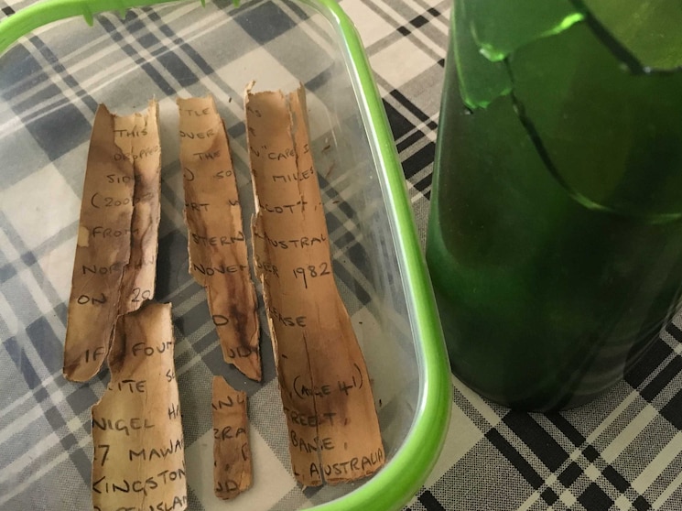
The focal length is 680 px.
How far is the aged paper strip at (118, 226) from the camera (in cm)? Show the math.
Edge pixels: (128, 114), (96, 374)
Actual size ≈ 12.5 cm
Apparent size = sqrt((128 - 96)^2 + (374 - 114)^2) = 262 px
Depth = focal length * actual size / apparent size = 680 * 12.5 / 262 = 32.4 cm
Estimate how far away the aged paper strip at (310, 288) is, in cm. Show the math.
Edge pixels: (269, 90), (342, 482)
Actual size ≈ 17.5 cm
Apparent size = sqrt((342 - 269)^2 + (482 - 90)^2) = 399 px
Depth = focal length * actual size / apparent size = 680 * 17.5 / 399 = 29.8 cm
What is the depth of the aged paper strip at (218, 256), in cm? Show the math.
Edge pixels: (192, 97), (238, 370)
Actual size ≈ 13.2 cm
Apparent size = sqrt((238 - 192)^2 + (370 - 97)^2) = 277 px
Depth = focal length * actual size / apparent size = 680 * 13.2 / 277 = 32.4 cm
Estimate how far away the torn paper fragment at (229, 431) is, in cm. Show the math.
Edge pixels: (222, 377), (225, 500)
Actual size ≈ 5.0 cm
Apparent size = sqrt((225 - 222)^2 + (500 - 377)^2) = 123 px
Depth = focal length * actual size / apparent size = 680 * 5.0 / 123 = 27.6 cm
